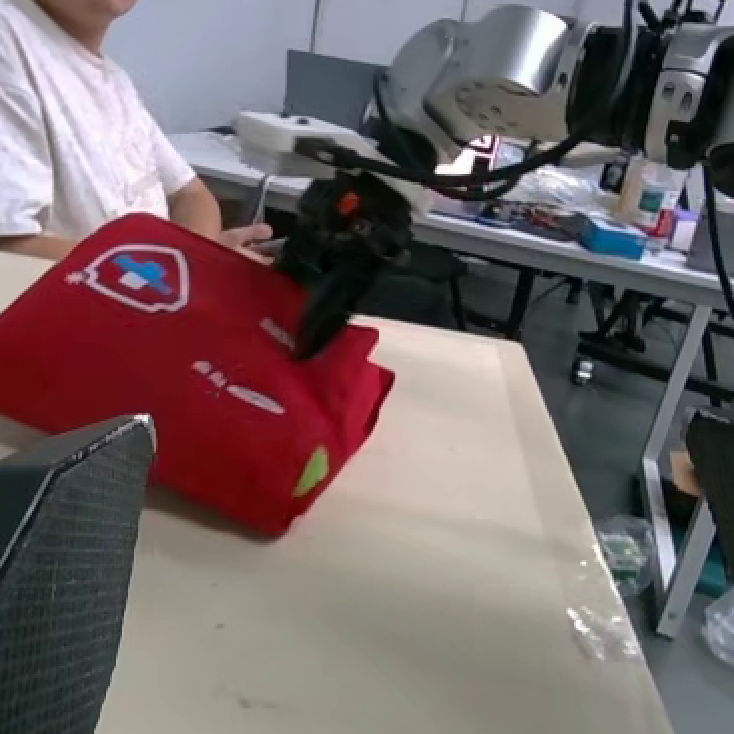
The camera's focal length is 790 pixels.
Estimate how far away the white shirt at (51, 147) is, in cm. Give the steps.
Physical span ≈ 26.1 cm
Opposite edges: (50, 18), (53, 233)
Span in the image = √((53 - 50)² + (233 - 18)²) = 215 px
Distance = focal length × physical span / span in the image = 790 × 26.1 / 215 = 95.9 cm
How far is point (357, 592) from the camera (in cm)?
32.7
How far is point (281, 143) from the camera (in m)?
0.41
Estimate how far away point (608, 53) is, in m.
0.37
